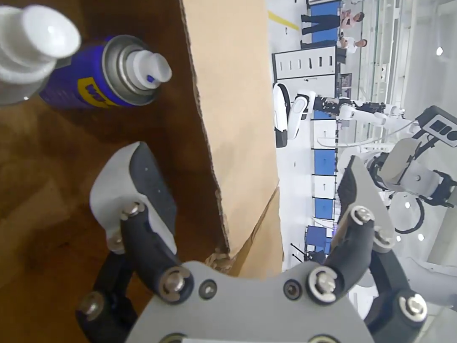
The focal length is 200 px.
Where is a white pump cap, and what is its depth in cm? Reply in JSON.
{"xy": [147, 69], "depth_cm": 11.8}
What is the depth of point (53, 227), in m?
0.160
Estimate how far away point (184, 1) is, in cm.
9.1
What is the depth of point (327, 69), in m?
2.702
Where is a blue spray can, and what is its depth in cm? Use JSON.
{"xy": [114, 72], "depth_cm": 11.5}
